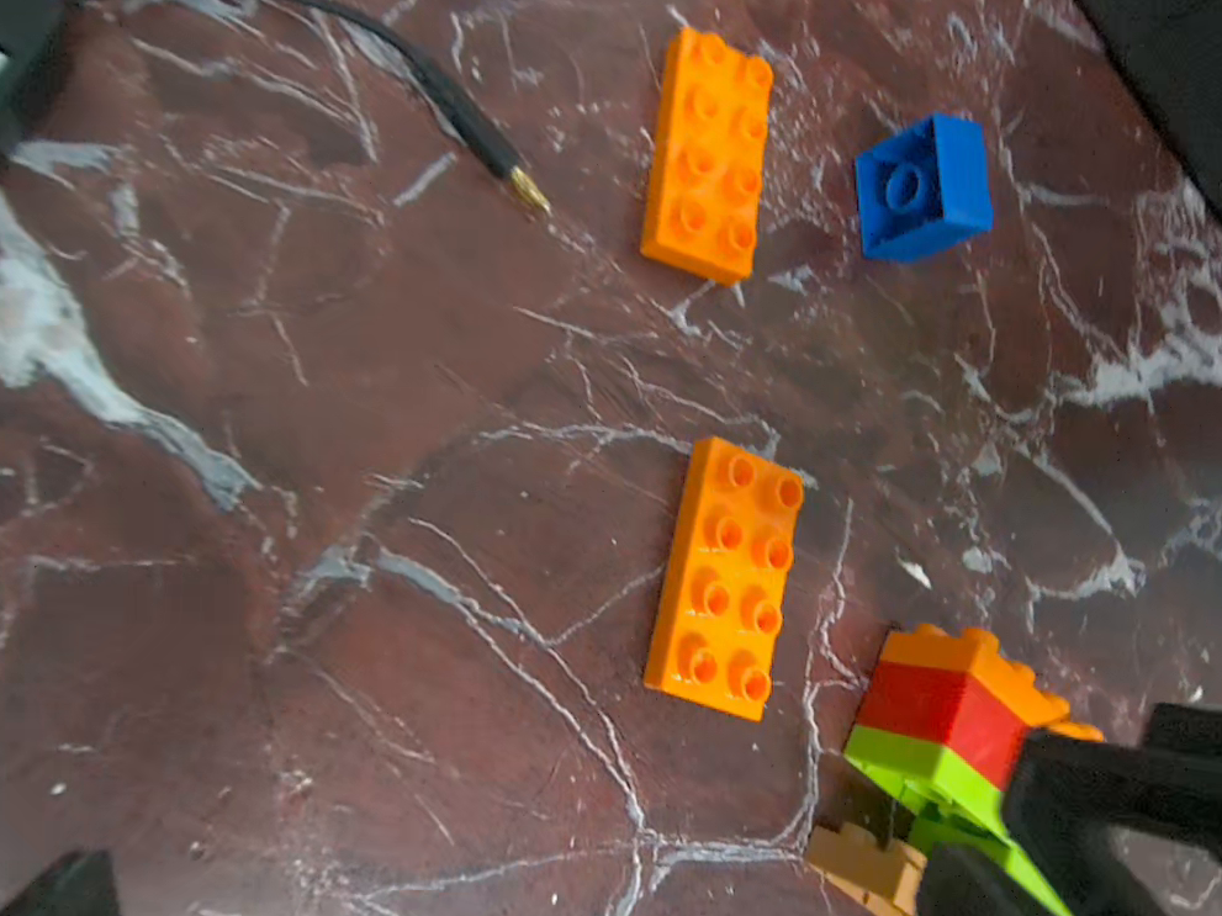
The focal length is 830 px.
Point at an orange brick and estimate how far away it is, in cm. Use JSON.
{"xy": [719, 85], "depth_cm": 23.9}
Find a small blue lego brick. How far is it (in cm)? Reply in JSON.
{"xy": [925, 197], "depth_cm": 25.0}
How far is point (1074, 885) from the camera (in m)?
0.122
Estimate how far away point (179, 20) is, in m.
0.191
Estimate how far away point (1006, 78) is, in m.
0.308
